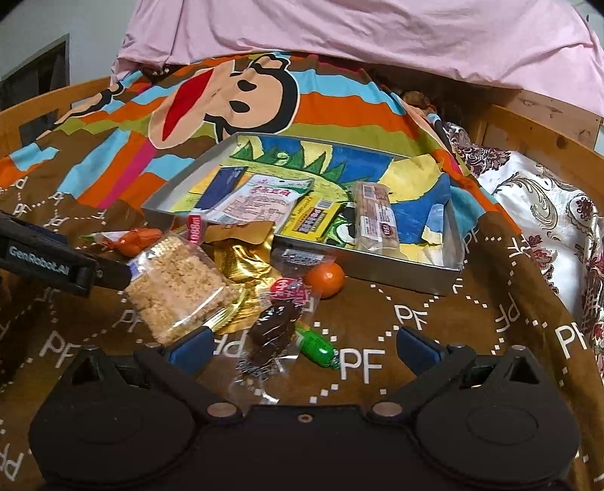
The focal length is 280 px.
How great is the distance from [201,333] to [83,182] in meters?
0.392

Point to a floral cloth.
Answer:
(547, 211)

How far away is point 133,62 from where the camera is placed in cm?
58.0

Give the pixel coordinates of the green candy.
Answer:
(316,346)

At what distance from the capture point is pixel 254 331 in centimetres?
19.0

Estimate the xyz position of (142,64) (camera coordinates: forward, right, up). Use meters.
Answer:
(0.604, -0.502, 0.605)

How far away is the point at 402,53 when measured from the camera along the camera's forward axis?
51.1cm

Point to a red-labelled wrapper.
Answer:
[288, 291]

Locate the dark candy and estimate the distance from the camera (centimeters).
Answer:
[272, 335], 18.8 centimeters

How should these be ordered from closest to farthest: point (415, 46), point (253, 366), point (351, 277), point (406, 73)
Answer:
point (253, 366) < point (351, 277) < point (415, 46) < point (406, 73)

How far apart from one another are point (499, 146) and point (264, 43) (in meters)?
0.648

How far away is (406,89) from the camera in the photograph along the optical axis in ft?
2.009

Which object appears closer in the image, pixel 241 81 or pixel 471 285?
pixel 471 285

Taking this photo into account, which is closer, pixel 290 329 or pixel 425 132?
pixel 290 329

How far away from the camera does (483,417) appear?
46 millimetres

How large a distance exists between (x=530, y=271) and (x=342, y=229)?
207mm

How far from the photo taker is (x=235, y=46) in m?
0.587

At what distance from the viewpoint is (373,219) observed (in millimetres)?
279

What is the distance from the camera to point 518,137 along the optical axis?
0.433m

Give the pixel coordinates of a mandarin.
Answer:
[326, 279]

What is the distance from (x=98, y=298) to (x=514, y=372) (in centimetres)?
28.8

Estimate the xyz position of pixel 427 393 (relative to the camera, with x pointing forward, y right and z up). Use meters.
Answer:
(0.061, 0.031, -0.033)

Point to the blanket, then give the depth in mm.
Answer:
[462,318], 221 mm
